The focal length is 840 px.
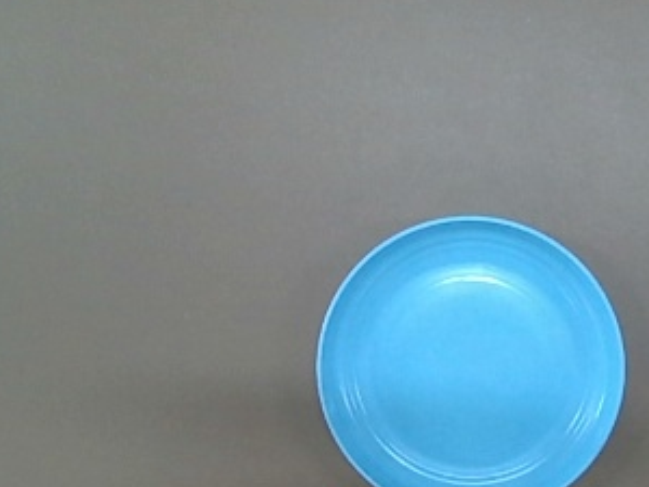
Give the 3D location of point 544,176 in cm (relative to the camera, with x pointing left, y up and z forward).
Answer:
(-14.3, 4.4, 53.8)

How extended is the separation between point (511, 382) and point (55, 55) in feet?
1.204

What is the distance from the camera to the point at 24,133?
1.968 feet

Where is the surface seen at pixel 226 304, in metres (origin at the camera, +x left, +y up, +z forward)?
(0.064, -0.041, 0.577)

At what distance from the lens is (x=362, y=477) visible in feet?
1.842

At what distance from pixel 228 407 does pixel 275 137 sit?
18.3 cm

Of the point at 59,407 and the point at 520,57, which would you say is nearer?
the point at 520,57

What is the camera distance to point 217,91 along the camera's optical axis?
57.6 cm

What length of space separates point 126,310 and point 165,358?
41 millimetres

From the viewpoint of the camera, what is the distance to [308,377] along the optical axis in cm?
56.8

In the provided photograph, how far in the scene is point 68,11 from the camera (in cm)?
59.3

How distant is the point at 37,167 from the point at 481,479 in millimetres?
358

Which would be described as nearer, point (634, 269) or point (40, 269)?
point (634, 269)

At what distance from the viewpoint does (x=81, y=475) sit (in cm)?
59.7

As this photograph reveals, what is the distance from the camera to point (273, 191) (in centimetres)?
57.0

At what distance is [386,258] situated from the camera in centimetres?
54.0

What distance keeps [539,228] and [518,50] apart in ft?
0.376

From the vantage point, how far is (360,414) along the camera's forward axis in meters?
0.548

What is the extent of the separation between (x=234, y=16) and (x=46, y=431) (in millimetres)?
307

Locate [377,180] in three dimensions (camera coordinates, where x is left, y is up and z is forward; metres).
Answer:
(-0.036, 0.041, 0.558)

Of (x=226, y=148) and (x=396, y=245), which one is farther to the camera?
(x=226, y=148)
